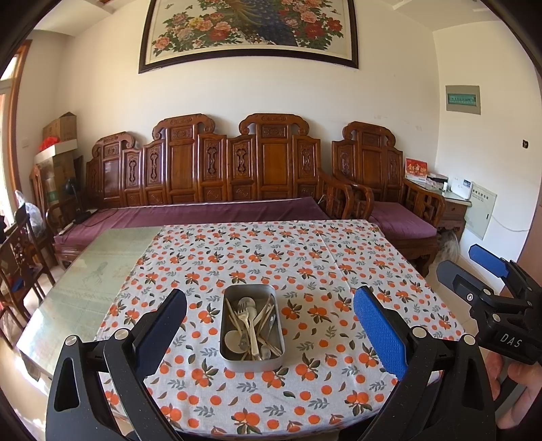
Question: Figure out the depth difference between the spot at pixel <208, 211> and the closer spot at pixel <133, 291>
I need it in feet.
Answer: 2.7 ft

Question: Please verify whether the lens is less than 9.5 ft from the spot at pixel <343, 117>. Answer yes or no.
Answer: yes

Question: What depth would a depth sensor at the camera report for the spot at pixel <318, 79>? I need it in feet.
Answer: 4.2 ft

